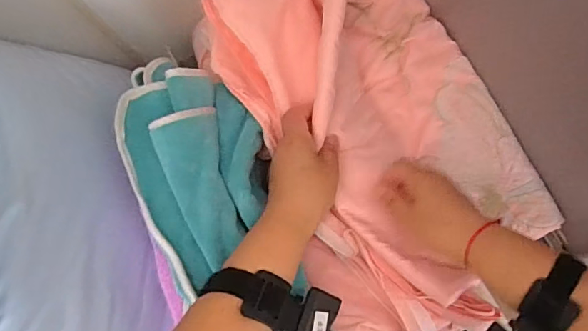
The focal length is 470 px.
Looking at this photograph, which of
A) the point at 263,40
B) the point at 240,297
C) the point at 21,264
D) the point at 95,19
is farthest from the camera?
the point at 95,19

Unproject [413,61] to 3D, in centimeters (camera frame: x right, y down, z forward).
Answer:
(15.7, -13.6, 59.0)

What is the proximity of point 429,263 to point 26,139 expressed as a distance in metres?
0.380

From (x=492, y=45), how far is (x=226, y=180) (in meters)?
0.378

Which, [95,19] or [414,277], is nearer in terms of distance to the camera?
[414,277]

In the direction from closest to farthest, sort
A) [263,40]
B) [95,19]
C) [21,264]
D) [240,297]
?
1. [240,297]
2. [21,264]
3. [263,40]
4. [95,19]

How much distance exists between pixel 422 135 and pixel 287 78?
0.627 ft

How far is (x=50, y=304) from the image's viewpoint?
41.1cm

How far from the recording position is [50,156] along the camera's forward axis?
1.485 ft

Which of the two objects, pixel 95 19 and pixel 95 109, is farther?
pixel 95 19

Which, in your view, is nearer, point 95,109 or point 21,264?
point 21,264

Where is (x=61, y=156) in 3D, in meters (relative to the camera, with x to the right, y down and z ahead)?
(-0.199, -0.009, 0.457)

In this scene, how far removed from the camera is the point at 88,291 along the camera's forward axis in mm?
429

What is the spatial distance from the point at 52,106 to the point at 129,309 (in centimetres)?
19.6

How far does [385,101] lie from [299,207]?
237 mm

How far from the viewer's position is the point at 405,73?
591mm

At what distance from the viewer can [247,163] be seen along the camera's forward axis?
48.0 cm

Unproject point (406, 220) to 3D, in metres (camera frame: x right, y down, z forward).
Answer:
(0.105, 0.051, 0.427)

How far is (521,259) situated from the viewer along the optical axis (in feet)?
1.133

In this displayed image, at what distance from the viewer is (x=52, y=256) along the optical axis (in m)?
0.421

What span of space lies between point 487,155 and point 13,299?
475mm

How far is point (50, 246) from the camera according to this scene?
0.423 m

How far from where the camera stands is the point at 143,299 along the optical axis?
1.531 feet
